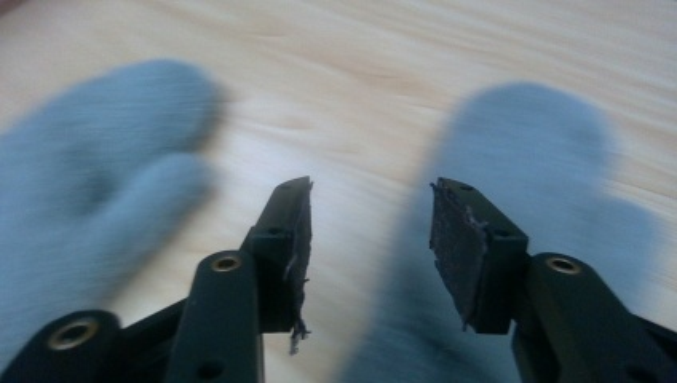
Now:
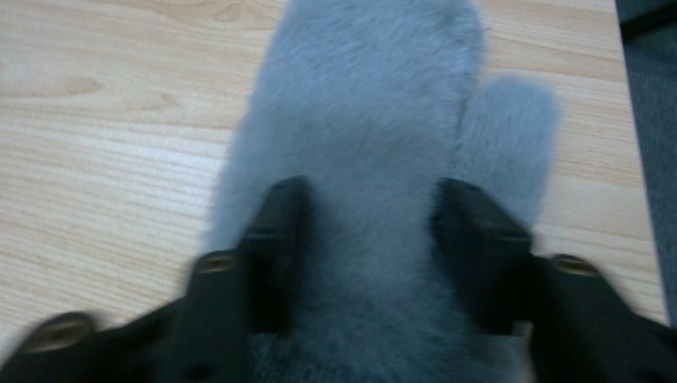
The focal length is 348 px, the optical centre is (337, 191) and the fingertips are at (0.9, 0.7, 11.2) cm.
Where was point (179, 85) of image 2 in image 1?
[367, 139]
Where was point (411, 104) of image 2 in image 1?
[548, 204]
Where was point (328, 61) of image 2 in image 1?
[487, 157]
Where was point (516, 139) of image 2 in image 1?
[628, 247]
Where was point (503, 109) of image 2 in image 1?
[622, 221]
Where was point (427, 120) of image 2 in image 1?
[561, 219]
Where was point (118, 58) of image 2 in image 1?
[327, 108]
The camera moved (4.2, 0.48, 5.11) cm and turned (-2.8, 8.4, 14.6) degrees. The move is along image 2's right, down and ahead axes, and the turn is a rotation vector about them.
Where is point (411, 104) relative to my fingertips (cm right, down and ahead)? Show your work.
In image 1: (548, 204)
Lens distortion: small
Without the rotation = (548, 204) rotated by (2.8, -8.4, -14.6) degrees = (479, 143)
Parallax in x = 479 - 411 = 68 px
Pixels from centre = 479 - 337 = 142 px
Depth = (focal length * move right - pixels from centre * move ahead) / parallax = (348 * 4.2 - 142 * 5.11) / 68 = (1461.6 - 725.62) / 68 = 735.98 / 68 = 10.8 cm
Right of the camera = (x - centre x) * depth / focal length = (411 - 337) * 10.8 / 348 = 2.3 cm
Down from the camera = (y - centre y) * depth / focal length = (104 - 191) * 10.8 / 348 = -2.7 cm
From the fingertips = (right, down, depth) - fingertips = (2.3, -2.7, 10.8) - (0.9, 0.7, 11.2) = (1.4, -3.4, -0.4) cm
Between the fingers? no
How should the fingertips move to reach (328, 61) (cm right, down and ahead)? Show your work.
In image 1: (487, 157)
Lens distortion: small
Without the rotation = (487, 157) rotated by (2.8, -8.4, -14.6) degrees = (416, 113)
Parallax in x = 416 - 328 = 88 px
Pixels from centre = 416 - 337 = 79 px
Depth = (focal length * move right - pixels from centre * move ahead) / parallax = (348 * 4.2 - 79 * 5.11) / 88 = (1461.6 - 403.69) / 88 = 1057.91 / 88 = 12.0 cm
Right of the camera = (x - centre x) * depth / focal length = (328 - 337) * 12.0 / 348 = -0.3 cm
Down from the camera = (y - centre y) * depth / focal length = (61 - 191) * 12.0 / 348 = -4.5 cm
From the fingertips = (right, down, depth) - fingertips = (-0.3, -4.5, 12.0) - (0.9, 0.7, 11.2) = (-1.2, -5.2, 0.8) cm
Between the fingers? no
